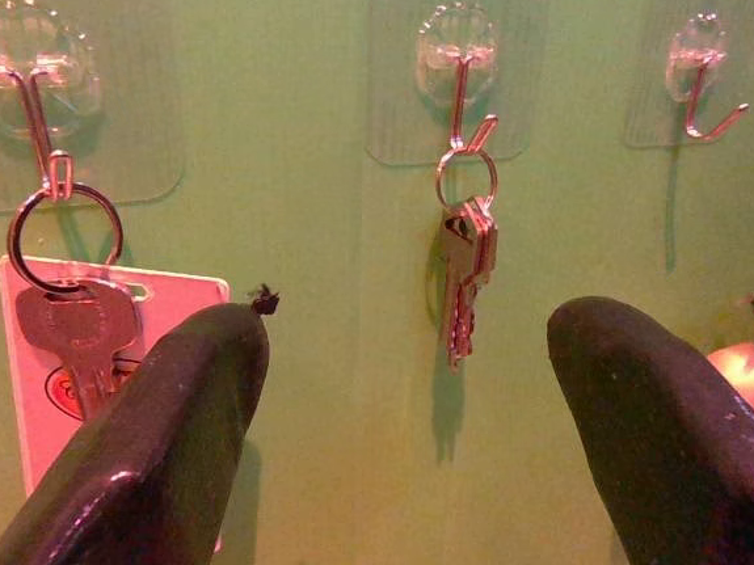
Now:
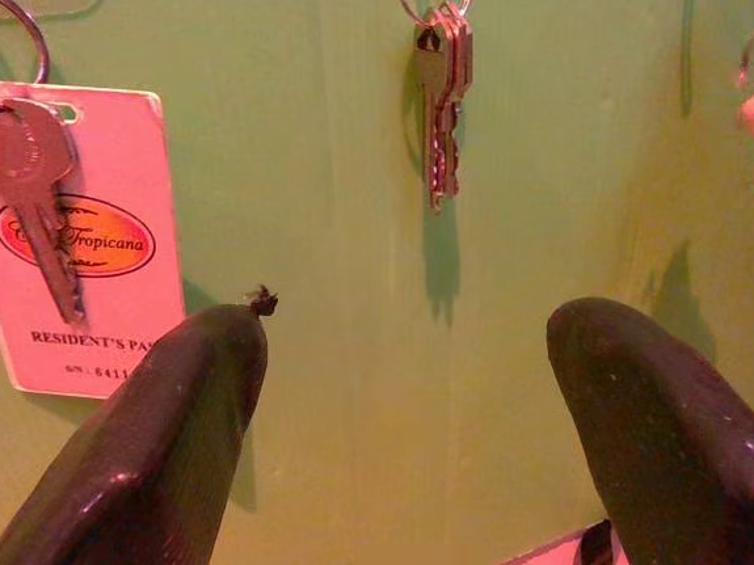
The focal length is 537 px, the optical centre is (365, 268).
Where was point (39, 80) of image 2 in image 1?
[112, 259]
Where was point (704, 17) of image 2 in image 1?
[685, 202]
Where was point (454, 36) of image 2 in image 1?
[483, 232]
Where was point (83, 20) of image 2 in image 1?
[156, 203]
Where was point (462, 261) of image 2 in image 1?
[466, 407]
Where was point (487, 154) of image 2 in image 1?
[496, 313]
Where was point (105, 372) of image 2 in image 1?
hidden
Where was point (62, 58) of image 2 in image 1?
[132, 234]
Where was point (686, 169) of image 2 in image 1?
[668, 325]
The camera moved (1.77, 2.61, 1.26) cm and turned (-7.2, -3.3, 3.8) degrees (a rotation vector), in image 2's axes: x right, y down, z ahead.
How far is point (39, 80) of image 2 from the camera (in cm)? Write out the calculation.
In image 1: (112, 259)
Lens distortion: small
Corrected for the turn = (112, 259) rotated by (7.2, 3.3, -3.8) degrees = (145, 208)
Disparity in y = 208 - 80 = 128 px
Pixels from centre = 208 - 268 = -60 px
Depth = (focal length · move down - pixels from centre · move ahead) / disparity = (537 · 2.61 - (-60) · 1.26) / 128 = (1401.57 - (-75.6)) / 128 = 1477.17 / 128 = 11.5 cm
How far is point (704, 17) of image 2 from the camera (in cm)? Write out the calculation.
In image 1: (685, 202)
Lens distortion: small
Corrected for the turn = (685, 202) rotated by (7.2, 3.3, -3.8) degrees = (730, 104)
Disparity in y = 104 - 17 = 87 px
Pixels from centre = 104 - 268 = -164 px
Depth = (focal length · move down - pixels from centre · move ahead) / disparity = (537 · 2.61 - (-164) · 1.26) / 87 = (1401.57 - (-206.64)) / 87 = 1608.21 / 87 = 18.5 cm
